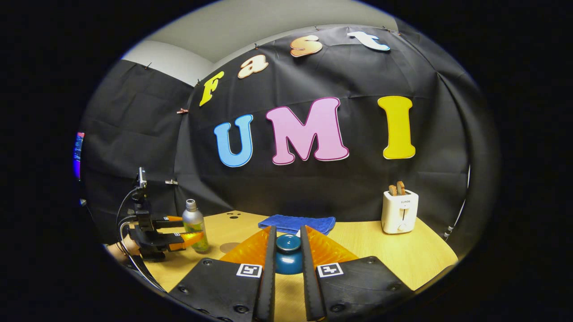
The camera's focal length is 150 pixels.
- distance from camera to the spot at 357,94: 512 millimetres.
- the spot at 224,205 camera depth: 948 millimetres.
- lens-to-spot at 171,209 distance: 881 millimetres.
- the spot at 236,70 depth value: 899 millimetres.
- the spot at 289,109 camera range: 675 millimetres.
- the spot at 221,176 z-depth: 908 millimetres.
